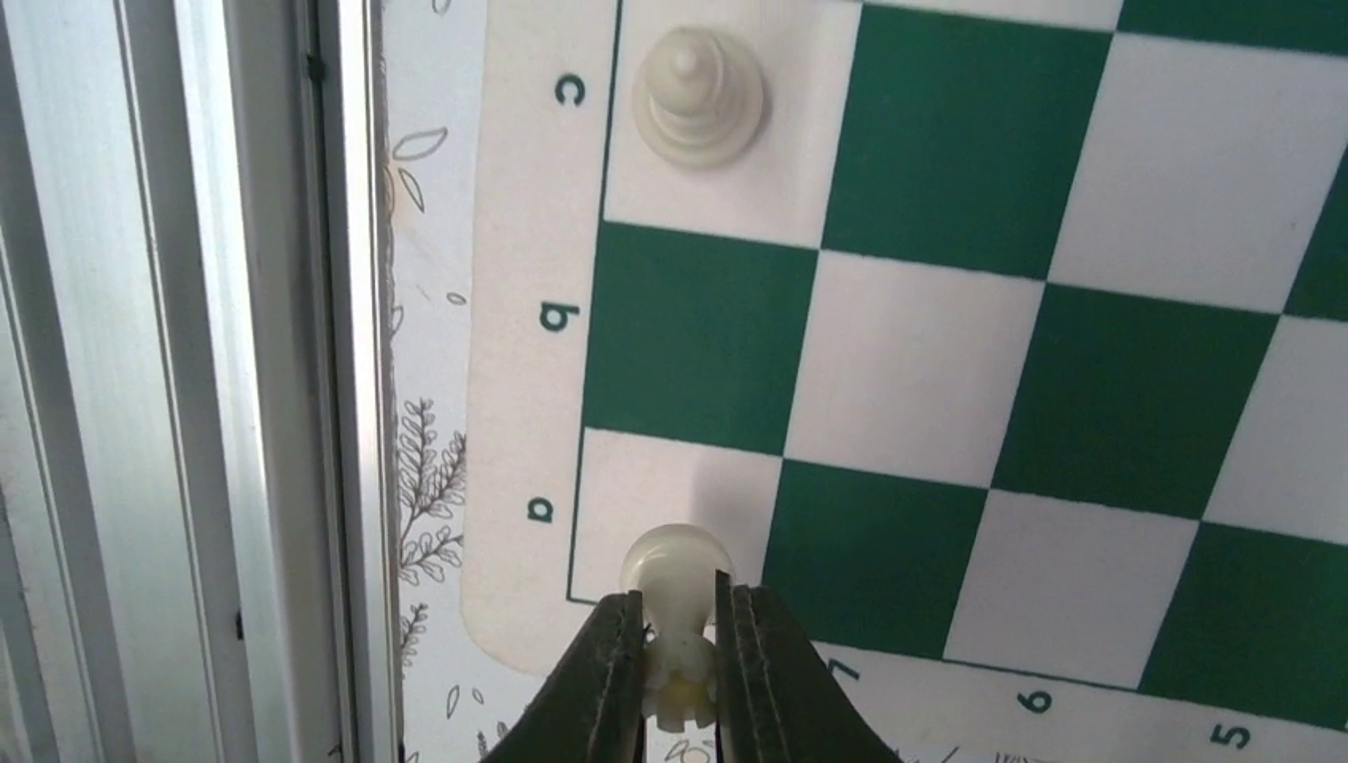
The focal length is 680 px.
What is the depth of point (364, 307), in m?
0.131
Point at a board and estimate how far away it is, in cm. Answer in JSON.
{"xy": [933, 348], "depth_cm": 11.5}
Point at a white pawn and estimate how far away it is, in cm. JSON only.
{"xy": [700, 78], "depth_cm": 10.5}
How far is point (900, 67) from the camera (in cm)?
10.3
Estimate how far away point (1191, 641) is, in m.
0.125
